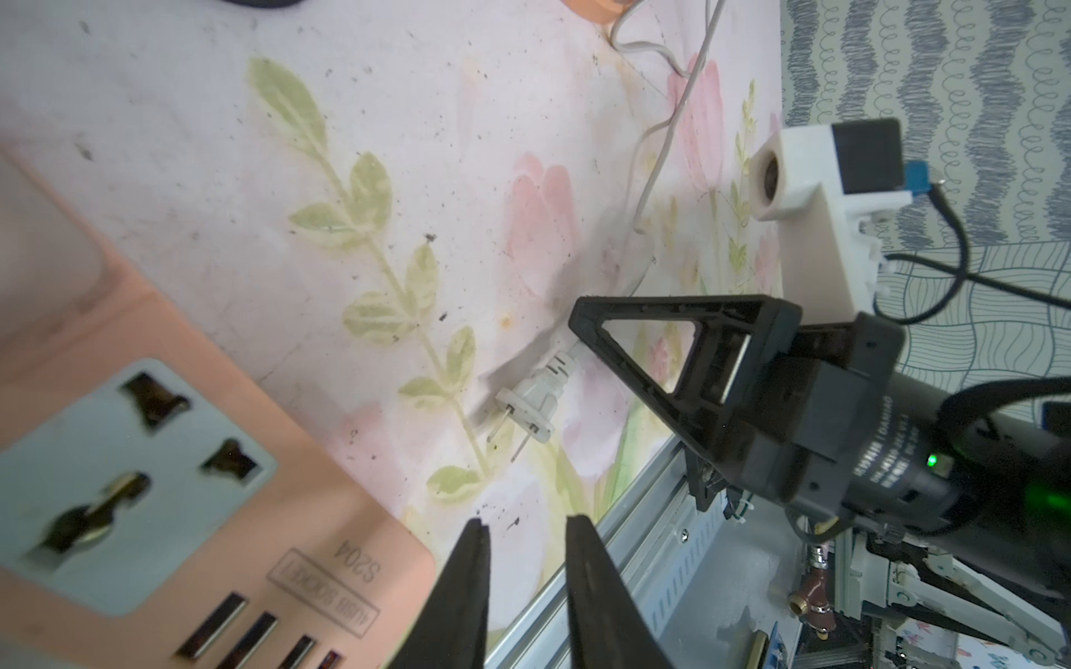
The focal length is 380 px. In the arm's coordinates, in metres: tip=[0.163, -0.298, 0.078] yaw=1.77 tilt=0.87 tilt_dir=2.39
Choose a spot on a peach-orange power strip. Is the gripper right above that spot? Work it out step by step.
Peach-orange power strip: at (145, 463)
Where the gripper would land: (409, 468)
Offset right in the picture ≈ -0.069 m
Offset up in the picture ≈ 0.026 m
Picture right, in the arm's axes = (cos(yaw), sin(yaw)) = (cos(1.77), sin(1.77)) = (-0.198, 0.980)
Picture up, in the arm's axes = (-sin(yaw), cos(yaw)) = (-0.980, -0.198)
Move = offset right * picture right + offset up * picture up = -0.069 * (-0.198, 0.980) + 0.026 * (-0.980, -0.198) = (-0.012, -0.073) m
New position = tip + move = (0.163, -0.298) + (-0.012, -0.073) = (0.151, -0.371) m
Length of the move = sqrt((-0.012)^2 + (-0.073)^2) = 0.074 m
Lined up (within 0.02 m)? 0.074 >= 0.02, so no
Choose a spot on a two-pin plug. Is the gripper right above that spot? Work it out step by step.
Two-pin plug: at (530, 401)
Where the gripper would land: (409, 468)
Offset right in the picture ≈ 0.055 m
Offset up in the picture ≈ 0.018 m
Picture right, in the arm's axes = (cos(yaw), sin(yaw)) = (cos(1.77), sin(1.77)) = (-0.198, 0.980)
Picture up, in the arm's axes = (-sin(yaw), cos(yaw)) = (-0.980, -0.198)
Move = offset right * picture right + offset up * picture up = 0.055 * (-0.198, 0.980) + 0.018 * (-0.980, -0.198) = (-0.029, 0.050) m
New position = tip + move = (0.163, -0.298) + (-0.029, 0.050) = (0.134, -0.248) m
Length of the move = sqrt((-0.029)^2 + 0.050^2) = 0.058 m
Lined up (within 0.02 m)? 0.058 >= 0.02, so no
